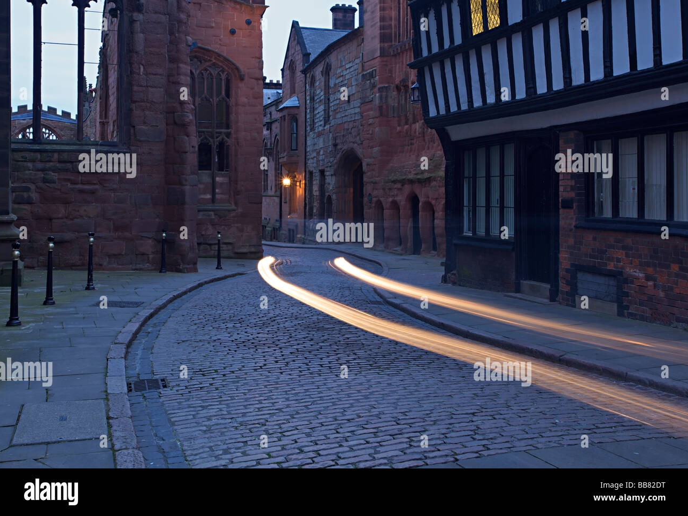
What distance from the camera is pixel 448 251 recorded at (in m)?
16.2

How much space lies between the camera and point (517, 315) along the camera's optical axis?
37.8ft

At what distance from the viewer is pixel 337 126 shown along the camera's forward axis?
1406 inches

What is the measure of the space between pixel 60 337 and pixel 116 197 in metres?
8.64

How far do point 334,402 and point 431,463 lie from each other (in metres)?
1.72

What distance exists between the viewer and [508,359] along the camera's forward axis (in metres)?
8.52

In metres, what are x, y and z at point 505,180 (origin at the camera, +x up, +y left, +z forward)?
(1.53, -3.20, 14.31)

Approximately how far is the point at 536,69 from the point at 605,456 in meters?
8.91

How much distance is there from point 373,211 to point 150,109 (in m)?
14.8

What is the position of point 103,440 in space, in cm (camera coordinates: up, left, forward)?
(-128, 168, 506)

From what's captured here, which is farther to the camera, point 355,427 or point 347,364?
point 347,364

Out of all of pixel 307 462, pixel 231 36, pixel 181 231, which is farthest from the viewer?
pixel 231 36

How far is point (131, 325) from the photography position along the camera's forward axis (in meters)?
9.80

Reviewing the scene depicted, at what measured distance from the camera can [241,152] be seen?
23.4 m

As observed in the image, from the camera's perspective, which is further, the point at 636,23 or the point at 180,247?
the point at 180,247

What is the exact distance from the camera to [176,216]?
17.3 m

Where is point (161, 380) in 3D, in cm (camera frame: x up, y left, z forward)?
(-123, 183, 724)

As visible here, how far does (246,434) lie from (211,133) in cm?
1900

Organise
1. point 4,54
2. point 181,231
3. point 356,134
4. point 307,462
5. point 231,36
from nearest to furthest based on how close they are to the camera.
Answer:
1. point 307,462
2. point 4,54
3. point 181,231
4. point 231,36
5. point 356,134

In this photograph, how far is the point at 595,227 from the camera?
11.6m

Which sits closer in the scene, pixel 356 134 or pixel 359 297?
pixel 359 297

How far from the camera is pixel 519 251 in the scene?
44.9ft

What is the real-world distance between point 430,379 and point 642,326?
441cm
